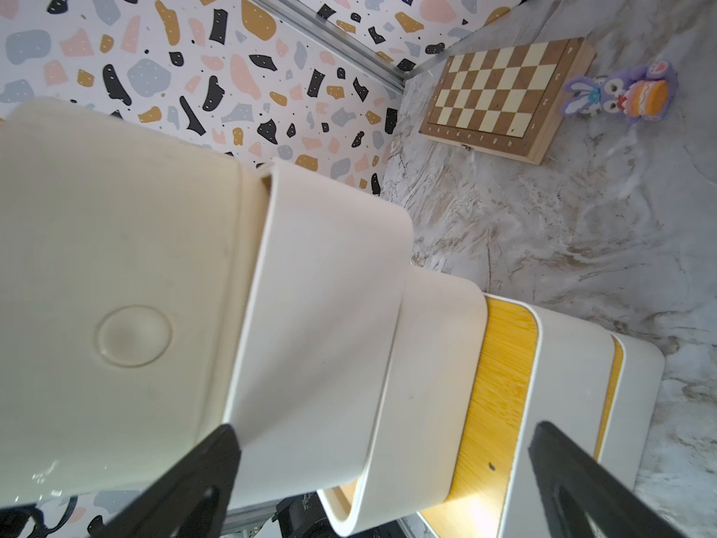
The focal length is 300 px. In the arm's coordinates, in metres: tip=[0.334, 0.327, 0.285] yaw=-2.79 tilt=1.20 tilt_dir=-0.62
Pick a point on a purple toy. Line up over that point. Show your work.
Purple toy: pixel (623, 96)
Spot straight below the gripper: (671, 425)
Error right in the picture: about 0.053 m (measured parallel to the ground, though from here the point appears left of the landing spot)
Error up in the picture: about 0.248 m
Picture right, in the arm's axes = (cos(yaw), sin(yaw)) = (cos(-2.79), sin(-2.79)) = (-0.939, -0.344)
Picture up, in the arm's axes = (-sin(yaw), cos(yaw)) = (0.344, -0.939)
Move = error right * picture right + error up * picture up = 0.053 * (-0.939, -0.344) + 0.248 * (0.344, -0.939) = (0.036, -0.251) m
Goal = tip + move = (0.334, 0.327) + (0.036, -0.251) = (0.370, 0.076) m
Distance to move = sqrt(0.036^2 + (-0.251)^2) = 0.254 m
Lined up to begin with (within 0.02 m)? 0.254 >= 0.02, so no
